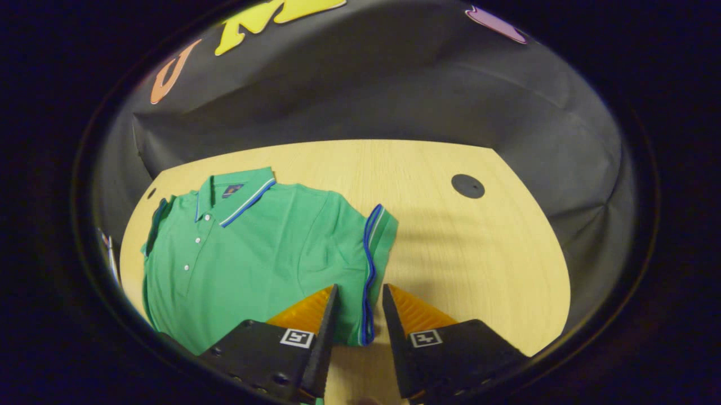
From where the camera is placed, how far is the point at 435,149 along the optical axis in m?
0.307

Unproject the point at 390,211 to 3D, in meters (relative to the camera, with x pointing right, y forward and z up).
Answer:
(0.032, 0.200, -0.006)

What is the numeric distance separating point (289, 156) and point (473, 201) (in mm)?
314

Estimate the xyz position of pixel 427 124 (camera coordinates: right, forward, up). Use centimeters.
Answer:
(13.1, 30.6, 18.8)

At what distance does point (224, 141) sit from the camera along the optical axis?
0.356m

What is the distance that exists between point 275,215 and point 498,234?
0.265 meters

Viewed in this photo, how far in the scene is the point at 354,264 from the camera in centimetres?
15.7

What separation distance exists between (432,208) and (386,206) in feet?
0.184

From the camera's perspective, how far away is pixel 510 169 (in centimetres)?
26.7

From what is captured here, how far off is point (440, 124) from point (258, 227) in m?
0.369

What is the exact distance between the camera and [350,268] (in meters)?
0.154

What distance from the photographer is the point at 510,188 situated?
22.5cm

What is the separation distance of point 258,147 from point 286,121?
117 millimetres

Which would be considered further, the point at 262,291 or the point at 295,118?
the point at 295,118

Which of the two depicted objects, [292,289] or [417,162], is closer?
[292,289]

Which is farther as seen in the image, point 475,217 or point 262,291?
point 475,217

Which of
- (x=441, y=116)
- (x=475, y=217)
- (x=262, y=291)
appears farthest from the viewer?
(x=441, y=116)

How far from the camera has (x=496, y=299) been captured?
0.112 meters

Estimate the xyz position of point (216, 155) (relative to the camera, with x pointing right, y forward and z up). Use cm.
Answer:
(-44.7, 39.4, 18.0)

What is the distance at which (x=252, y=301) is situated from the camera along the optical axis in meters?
0.119

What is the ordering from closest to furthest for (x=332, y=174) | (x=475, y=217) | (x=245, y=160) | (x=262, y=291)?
(x=262, y=291)
(x=475, y=217)
(x=332, y=174)
(x=245, y=160)

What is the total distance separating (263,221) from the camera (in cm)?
18.8

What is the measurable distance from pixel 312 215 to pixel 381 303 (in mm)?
124
